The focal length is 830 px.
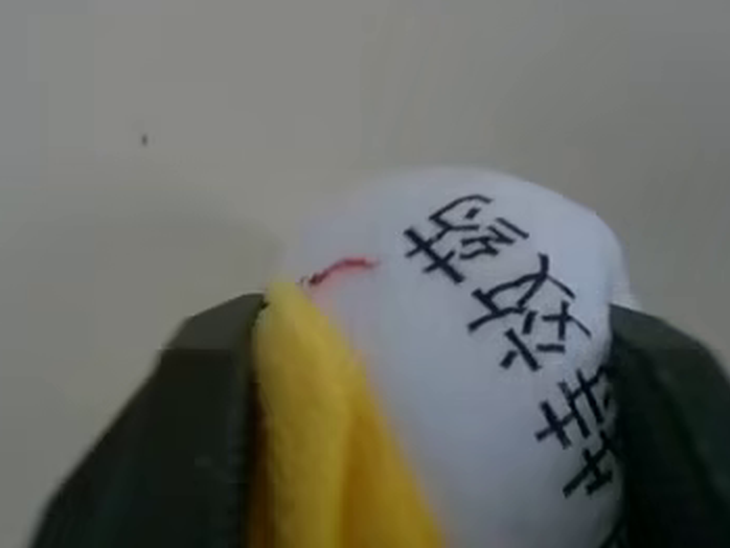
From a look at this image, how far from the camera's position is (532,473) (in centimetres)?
7.4

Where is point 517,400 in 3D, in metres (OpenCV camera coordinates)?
(0.014, 0.012, 0.077)

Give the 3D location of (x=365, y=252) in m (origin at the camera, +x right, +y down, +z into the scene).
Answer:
(0.000, -0.002, 0.089)

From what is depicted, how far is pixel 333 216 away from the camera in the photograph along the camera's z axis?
0.096 m

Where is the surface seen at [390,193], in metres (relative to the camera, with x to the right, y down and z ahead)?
(0.003, -0.009, 0.095)

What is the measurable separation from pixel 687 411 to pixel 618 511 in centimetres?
1.3

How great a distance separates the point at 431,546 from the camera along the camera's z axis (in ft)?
0.230

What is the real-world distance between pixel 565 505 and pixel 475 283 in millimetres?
23

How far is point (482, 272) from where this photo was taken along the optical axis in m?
0.086

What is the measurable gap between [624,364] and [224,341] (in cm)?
3.8

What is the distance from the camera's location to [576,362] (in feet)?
0.264

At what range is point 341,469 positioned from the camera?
0.073 m

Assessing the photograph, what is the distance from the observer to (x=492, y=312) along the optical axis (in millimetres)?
82

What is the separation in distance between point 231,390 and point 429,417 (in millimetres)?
18

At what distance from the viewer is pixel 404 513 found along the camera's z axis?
2.79 inches

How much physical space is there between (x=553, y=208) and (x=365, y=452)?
0.123 ft

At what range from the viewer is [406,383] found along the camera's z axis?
0.077 metres
